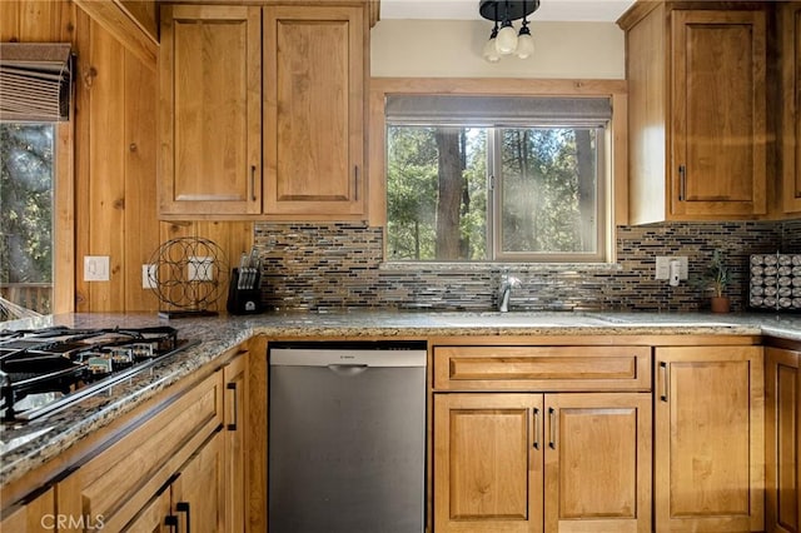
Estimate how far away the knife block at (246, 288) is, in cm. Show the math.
Opposite edges: (244, 267), (244, 314)
Real size: about 21.3 cm
Apparent size = 314 - 267 = 47 px
Focal length: about 490 px
Depth = focal length * real size / apparent size = 490 * 21.3 / 47 = 222.1 cm
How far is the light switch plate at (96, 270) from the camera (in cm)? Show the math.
Opposite edges: (83, 268), (110, 268)
Real size: about 12.5 cm
Apparent size = 110 - 83 = 27 px
Depth = focal length * real size / apparent size = 490 * 12.5 / 27 = 226.9 cm
